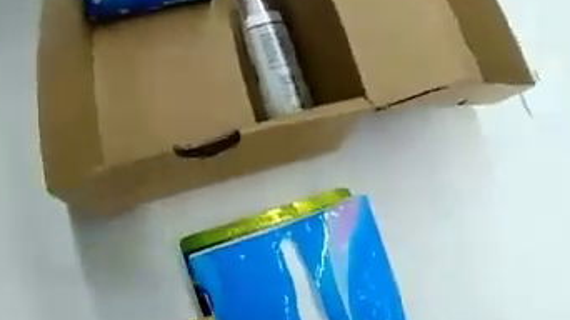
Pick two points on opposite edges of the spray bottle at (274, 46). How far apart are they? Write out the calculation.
True size ≈ 2.9 cm
Endpoints: (248, 55), (291, 42)
Size in the image = sqrt((291 - 248)^2 + (55 - 42)^2) = 45 px
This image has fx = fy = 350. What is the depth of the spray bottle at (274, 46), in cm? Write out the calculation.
Distance = focal length * true size / size in the image = 350 * 2.9 / 45 = 22.6 cm
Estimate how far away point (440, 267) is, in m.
0.25
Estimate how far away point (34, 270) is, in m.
0.17
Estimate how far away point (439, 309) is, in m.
0.24
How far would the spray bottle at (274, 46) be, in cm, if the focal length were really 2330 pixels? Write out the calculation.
Distance = focal length * true size / size in the image = 2330 * 2.9 / 45 = 150.2 cm
